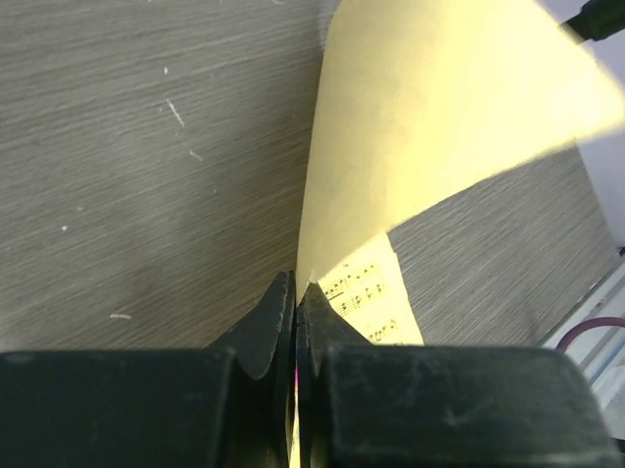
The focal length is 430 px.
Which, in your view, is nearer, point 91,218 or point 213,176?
point 91,218

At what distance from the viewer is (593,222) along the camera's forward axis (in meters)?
0.433

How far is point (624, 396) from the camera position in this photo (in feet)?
1.347

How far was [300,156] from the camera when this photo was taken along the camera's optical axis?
27.1cm

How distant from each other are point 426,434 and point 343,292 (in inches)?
8.96

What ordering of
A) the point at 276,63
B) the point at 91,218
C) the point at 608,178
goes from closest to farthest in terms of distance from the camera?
the point at 91,218 → the point at 276,63 → the point at 608,178

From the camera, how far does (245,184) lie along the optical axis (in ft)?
0.819

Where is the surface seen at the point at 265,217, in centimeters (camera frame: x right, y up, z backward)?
(-2.8, 1.0, -25.3)

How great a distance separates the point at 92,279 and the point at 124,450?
0.649 ft

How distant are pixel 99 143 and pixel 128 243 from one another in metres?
0.053

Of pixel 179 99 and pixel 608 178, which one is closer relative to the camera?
pixel 179 99

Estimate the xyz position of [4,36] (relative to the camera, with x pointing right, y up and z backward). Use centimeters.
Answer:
(-14.8, 9.5, -19.8)

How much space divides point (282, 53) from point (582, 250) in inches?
13.42

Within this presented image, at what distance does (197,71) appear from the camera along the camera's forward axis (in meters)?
0.245

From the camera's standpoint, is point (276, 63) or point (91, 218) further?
point (276, 63)

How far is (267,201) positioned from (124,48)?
0.374 ft

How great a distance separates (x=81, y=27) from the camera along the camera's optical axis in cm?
21.6

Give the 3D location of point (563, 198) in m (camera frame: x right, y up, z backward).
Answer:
(0.241, 0.034, -0.412)

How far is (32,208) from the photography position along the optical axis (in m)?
0.195

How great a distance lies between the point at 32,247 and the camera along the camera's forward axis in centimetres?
19.2

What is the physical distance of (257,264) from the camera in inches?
9.71

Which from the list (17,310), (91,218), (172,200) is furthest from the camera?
(172,200)

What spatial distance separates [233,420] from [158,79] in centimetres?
23.4
